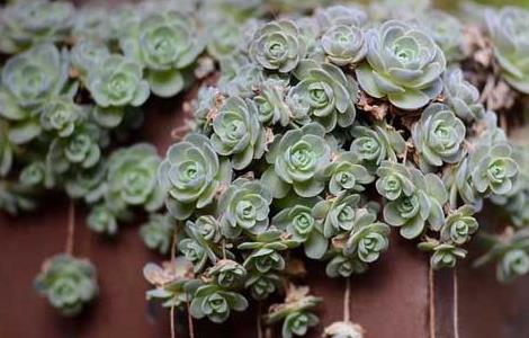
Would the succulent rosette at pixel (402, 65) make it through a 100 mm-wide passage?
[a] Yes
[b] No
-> a
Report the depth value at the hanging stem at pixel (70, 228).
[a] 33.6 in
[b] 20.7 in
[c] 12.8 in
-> a
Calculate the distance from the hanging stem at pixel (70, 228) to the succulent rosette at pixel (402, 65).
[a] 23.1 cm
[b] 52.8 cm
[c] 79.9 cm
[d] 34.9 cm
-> a
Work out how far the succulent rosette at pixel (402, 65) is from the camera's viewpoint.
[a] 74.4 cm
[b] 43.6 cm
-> a
